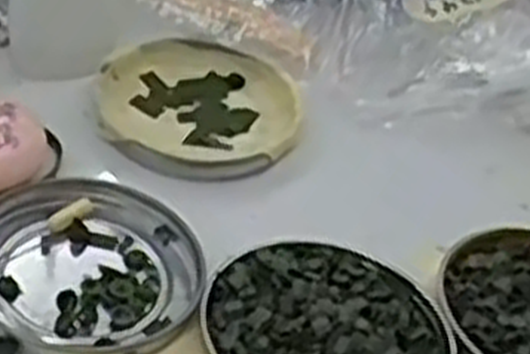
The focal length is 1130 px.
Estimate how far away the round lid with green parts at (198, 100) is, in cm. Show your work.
Endpoints: (94, 91), (300, 128)
Physical size ≈ 8.3 cm
Apparent size = √((300 − 94)² + (128 − 91)²) = 209 px
Distance from the camera = focal length × physical size / apparent size = 1130 × 8.3 / 209 = 44.9 cm
